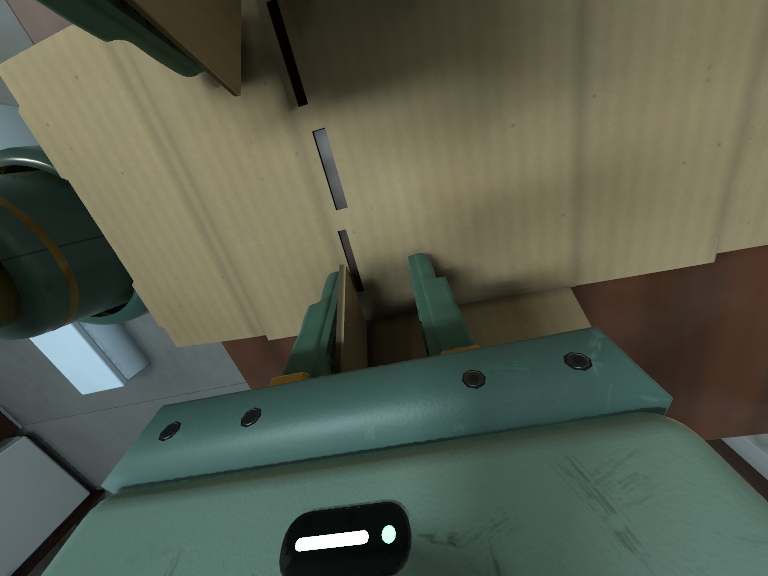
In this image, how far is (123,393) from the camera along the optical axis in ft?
4.642

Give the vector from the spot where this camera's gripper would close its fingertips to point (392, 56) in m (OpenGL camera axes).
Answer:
(0.006, 0.091, 0.038)

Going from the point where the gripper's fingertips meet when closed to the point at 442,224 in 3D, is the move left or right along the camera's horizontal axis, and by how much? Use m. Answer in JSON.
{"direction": "right", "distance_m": 0.032}

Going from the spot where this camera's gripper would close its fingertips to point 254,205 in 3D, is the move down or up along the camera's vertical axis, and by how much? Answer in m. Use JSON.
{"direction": "up", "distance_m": 0.038}

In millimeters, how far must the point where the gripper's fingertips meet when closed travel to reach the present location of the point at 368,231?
26

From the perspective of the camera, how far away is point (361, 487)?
44 millimetres

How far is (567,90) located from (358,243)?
113 millimetres

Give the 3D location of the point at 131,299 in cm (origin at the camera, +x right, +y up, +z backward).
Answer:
(-35.4, -1.6, -38.5)

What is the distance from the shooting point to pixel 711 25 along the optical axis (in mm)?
103

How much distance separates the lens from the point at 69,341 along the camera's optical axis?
1.092m

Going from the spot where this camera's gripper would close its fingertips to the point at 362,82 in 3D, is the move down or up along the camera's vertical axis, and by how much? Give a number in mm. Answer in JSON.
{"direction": "up", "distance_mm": 84}

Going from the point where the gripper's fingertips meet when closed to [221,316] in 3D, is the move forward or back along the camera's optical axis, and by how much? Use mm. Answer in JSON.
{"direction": "forward", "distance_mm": 24}

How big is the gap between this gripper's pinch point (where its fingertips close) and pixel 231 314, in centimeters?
10.0

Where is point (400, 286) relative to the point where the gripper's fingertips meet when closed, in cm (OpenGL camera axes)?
(1.2, -0.5, -0.5)

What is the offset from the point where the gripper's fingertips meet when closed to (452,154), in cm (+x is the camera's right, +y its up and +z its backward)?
(3.4, 5.7, 2.5)

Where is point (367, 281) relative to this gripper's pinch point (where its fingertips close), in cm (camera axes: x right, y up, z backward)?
(-0.7, -0.2, -0.5)

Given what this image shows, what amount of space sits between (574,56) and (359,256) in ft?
0.408

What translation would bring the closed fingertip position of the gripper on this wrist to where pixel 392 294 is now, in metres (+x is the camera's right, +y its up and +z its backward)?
(0.007, -0.009, -0.007)

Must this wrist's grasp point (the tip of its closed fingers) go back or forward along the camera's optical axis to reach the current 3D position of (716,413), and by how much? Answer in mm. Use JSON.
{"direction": "forward", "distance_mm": 26}

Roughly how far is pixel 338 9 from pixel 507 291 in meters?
0.149
